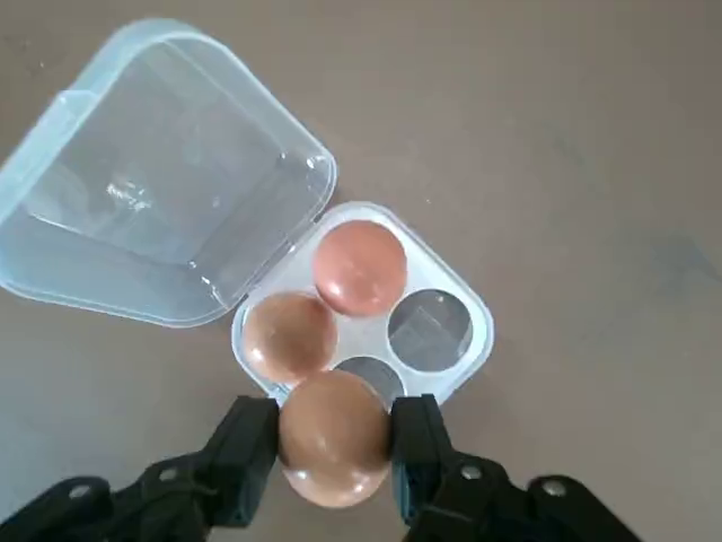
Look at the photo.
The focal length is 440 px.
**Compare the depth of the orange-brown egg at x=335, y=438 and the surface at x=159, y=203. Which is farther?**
surface at x=159, y=203

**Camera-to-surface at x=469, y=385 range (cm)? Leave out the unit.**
24.2

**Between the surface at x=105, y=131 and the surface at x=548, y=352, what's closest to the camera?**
surface at x=105, y=131

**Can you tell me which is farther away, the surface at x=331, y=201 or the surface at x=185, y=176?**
surface at x=331, y=201

